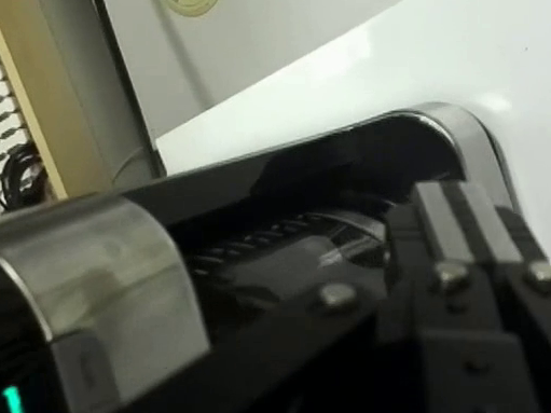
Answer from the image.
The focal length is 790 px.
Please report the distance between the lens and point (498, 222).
About 151 millimeters

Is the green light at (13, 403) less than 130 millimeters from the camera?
No

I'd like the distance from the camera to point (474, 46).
About 383 millimeters

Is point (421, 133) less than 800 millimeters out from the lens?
Yes

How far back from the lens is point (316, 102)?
About 444 millimeters

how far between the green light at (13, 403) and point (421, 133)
About 237 millimeters

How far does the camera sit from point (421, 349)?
About 108 millimeters

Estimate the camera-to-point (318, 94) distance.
About 443 millimeters

